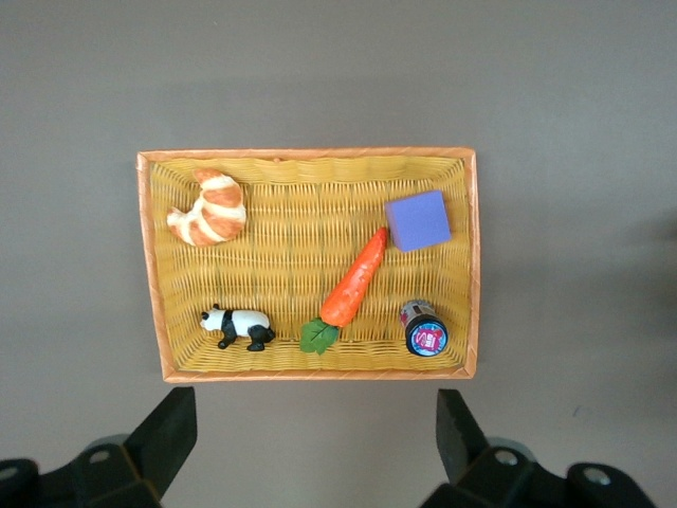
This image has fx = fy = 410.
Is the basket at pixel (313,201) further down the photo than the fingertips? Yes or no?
No.
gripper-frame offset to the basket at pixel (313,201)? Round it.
Go 0.03 meters left, 0.10 meters up and 0.38 meters forward.
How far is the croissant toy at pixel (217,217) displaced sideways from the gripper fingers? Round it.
About 0.14 meters left, I think.
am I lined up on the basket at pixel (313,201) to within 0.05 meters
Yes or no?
no
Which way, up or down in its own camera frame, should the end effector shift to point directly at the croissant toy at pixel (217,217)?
Looks like up.
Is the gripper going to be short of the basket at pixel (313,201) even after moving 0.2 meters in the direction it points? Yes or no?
yes
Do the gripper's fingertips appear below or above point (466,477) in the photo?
The gripper's fingertips appear above point (466,477) in the photo.
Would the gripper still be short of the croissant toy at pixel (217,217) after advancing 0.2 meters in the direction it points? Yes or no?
yes
